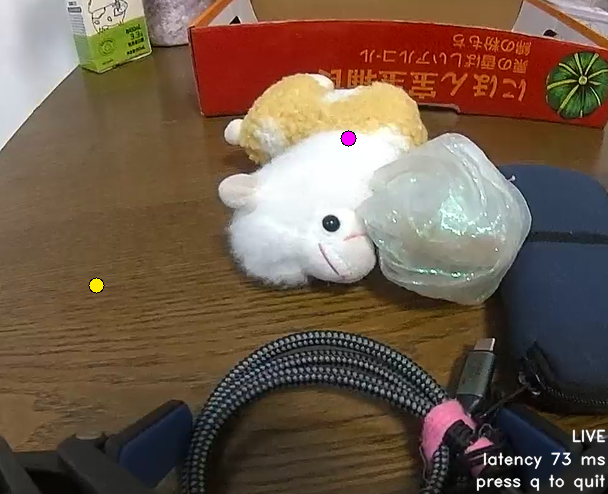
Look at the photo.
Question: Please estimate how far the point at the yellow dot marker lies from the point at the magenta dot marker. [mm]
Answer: Approx. 134 millimeters.

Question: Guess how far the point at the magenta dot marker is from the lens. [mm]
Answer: Approx. 195 millimeters.

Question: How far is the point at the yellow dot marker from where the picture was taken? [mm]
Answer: Approx. 209 millimeters.

